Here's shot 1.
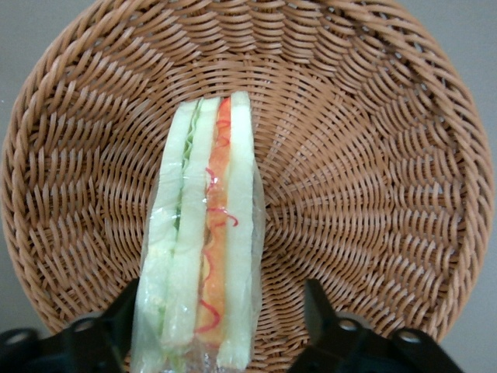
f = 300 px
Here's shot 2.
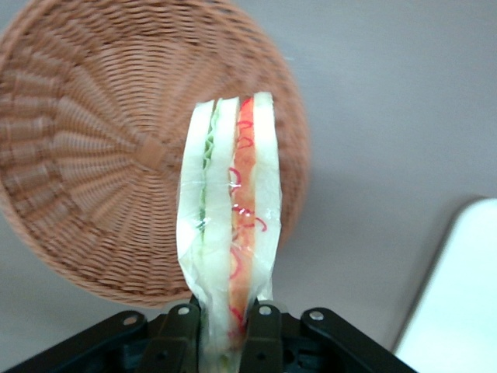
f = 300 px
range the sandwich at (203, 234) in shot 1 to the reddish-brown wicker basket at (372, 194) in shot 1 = 134 mm.
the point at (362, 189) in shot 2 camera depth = 311 mm.
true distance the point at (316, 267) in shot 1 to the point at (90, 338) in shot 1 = 163 mm.
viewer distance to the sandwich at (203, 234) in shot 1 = 137 mm.
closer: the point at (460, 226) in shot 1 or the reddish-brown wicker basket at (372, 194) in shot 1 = The point at (460, 226) in shot 1.
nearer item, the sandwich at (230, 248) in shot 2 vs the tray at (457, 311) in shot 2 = The sandwich.
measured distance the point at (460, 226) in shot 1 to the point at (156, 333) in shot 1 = 175 mm.
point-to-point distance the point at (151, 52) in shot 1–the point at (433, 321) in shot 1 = 240 mm.
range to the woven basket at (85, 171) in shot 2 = 311 mm.
